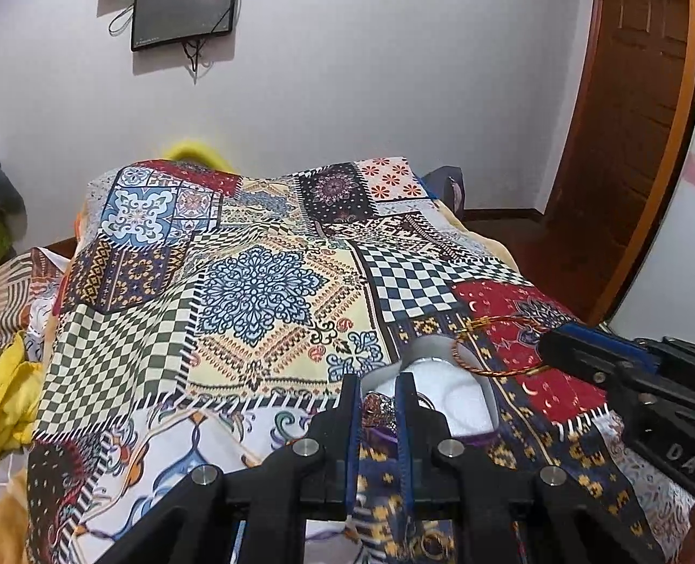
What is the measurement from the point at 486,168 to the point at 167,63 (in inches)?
66.09

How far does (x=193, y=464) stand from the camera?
0.16m

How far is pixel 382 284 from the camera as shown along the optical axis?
343 mm

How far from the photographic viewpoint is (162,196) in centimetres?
50.5

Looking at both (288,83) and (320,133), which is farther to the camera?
(320,133)

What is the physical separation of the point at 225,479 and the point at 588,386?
0.29 meters

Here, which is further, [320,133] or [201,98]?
[320,133]

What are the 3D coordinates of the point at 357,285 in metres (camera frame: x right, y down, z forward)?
(0.010, 0.004, 0.334)

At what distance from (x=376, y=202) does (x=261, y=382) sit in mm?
514

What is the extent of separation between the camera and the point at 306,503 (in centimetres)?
6.5

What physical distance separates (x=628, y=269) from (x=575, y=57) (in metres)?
1.46

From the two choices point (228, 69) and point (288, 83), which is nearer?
point (228, 69)

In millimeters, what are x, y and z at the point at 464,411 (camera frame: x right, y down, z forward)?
(76, 86, 199)

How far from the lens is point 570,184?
5.414 ft

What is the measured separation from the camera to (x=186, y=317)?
28.2 cm

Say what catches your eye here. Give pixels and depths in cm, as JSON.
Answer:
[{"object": "patchwork bedspread", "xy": [250, 298], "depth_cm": 30.6}, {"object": "wooden door", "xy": [633, 131], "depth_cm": 111.6}]

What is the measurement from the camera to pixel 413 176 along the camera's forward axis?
745 millimetres

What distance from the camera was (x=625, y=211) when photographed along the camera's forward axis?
4.195ft
